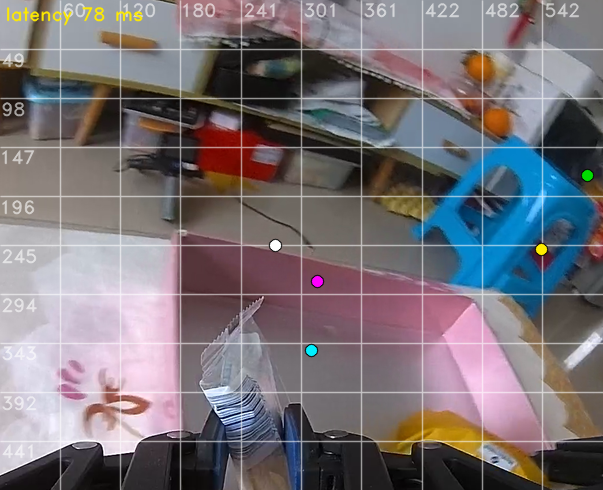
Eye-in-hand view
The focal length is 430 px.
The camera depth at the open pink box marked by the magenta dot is 286 millimeters.
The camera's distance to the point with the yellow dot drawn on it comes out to 1555 millimeters.
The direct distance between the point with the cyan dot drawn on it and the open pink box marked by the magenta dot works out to 46 millimeters.
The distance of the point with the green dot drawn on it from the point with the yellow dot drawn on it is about 378 millimeters.
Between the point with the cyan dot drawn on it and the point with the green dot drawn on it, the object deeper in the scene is the point with the green dot drawn on it.
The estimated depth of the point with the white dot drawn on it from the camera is 948 millimeters.
